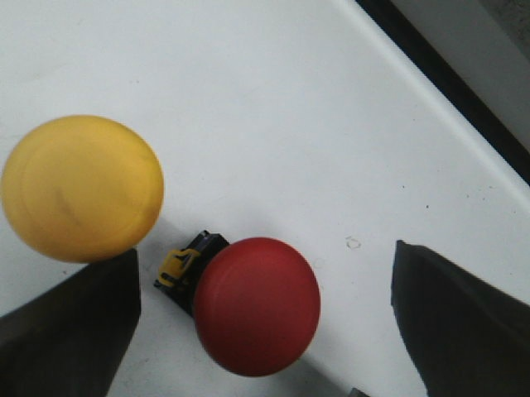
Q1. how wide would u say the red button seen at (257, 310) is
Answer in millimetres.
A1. 38 millimeters

